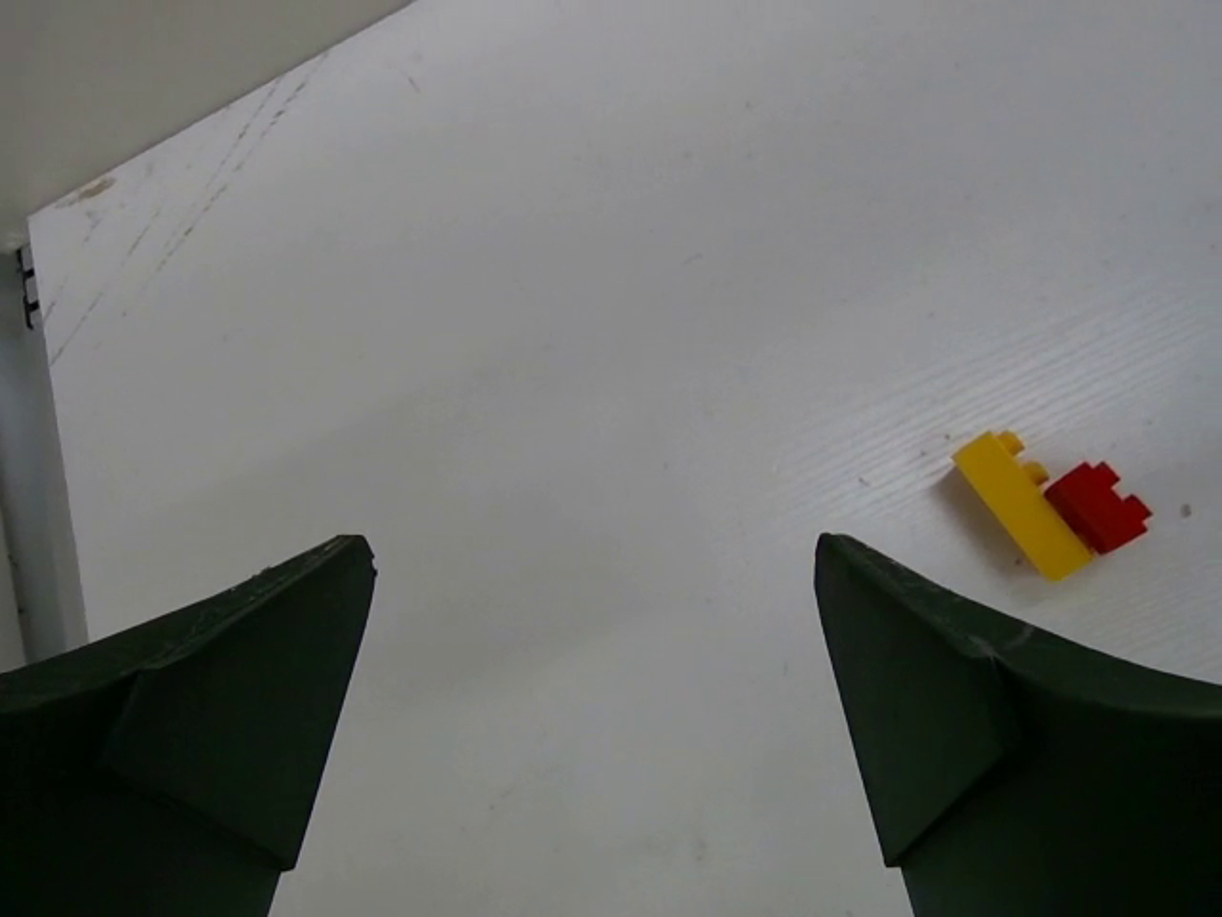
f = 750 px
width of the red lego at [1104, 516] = 1.9 cm.
